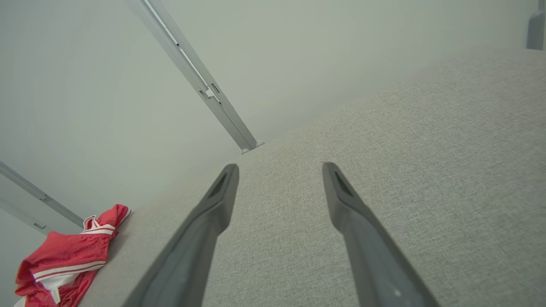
Q1. From the camera's point of view, which is nearer: the surface at (394, 250) or the surface at (47, 149)?
1) the surface at (394, 250)
2) the surface at (47, 149)
A1. 1)

Q2. Give me the depth of the surface at (484, 213).
1) 16.7 centimetres
2) 7.9 centimetres
A2. 1)

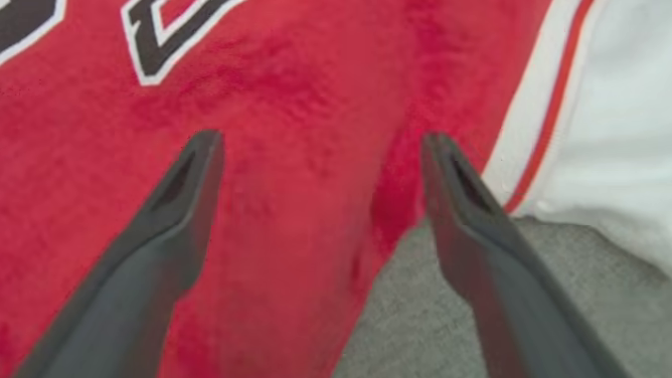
Q3. From the camera's point of view, which is nearer: the surface at (463, 199) or the surface at (92, 66)?
1) the surface at (92, 66)
2) the surface at (463, 199)
A3. 2)

Q4. Give me the depth of the surface at (25, 282).
1) 24.7 centimetres
2) 17.2 centimetres
3) 12.0 centimetres
4) 35.6 centimetres
A4. 3)

